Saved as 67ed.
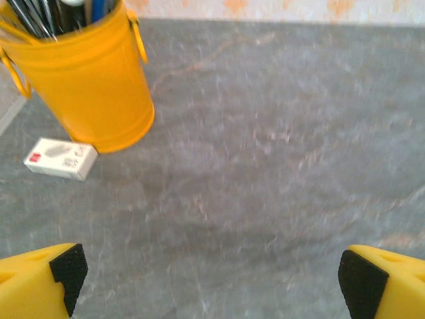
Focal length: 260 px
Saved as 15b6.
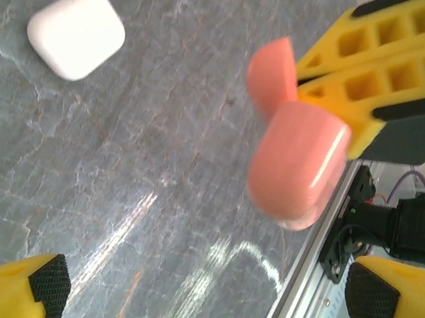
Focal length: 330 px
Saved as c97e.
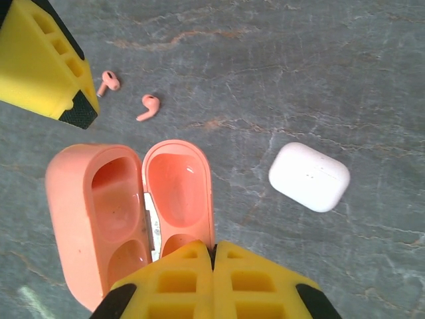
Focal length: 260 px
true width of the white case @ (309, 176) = 5.9 cm
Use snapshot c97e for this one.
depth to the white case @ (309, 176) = 20.7 cm
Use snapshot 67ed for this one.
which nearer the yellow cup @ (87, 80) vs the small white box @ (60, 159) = the yellow cup
